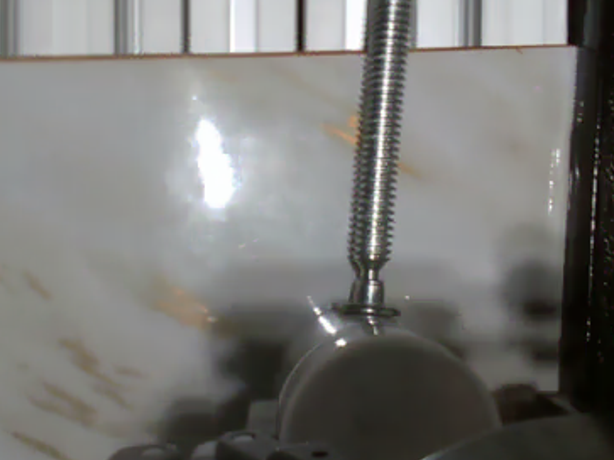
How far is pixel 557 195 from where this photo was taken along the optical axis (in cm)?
31.2

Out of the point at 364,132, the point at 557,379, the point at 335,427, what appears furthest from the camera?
the point at 557,379

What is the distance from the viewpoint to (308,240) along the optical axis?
0.305 meters

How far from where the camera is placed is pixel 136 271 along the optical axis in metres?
0.300

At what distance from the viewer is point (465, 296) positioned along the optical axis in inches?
12.17

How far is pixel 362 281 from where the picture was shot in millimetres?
291

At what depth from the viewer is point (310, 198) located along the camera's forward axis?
0.305 metres

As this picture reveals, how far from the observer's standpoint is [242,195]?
0.995 feet

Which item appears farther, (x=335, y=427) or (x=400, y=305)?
(x=400, y=305)

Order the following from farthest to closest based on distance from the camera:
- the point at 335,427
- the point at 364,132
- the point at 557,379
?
1. the point at 557,379
2. the point at 364,132
3. the point at 335,427

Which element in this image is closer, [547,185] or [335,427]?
[335,427]

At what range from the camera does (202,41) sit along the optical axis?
30.6cm

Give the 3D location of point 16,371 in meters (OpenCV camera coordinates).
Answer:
(-0.114, 0.055, 0.296)

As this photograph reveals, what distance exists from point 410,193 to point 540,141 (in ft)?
0.185

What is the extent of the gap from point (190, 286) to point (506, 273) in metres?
0.127

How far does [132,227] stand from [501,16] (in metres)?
0.171

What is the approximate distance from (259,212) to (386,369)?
4.18 inches

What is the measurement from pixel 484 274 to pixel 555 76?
0.277ft

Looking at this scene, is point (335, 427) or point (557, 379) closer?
point (335, 427)

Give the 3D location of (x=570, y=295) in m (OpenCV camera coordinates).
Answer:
(0.104, 0.026, 0.308)

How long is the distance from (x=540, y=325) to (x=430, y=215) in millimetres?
63

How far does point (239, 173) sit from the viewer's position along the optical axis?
0.996ft

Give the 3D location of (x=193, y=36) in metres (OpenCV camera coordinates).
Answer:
(-0.045, -0.078, 0.305)
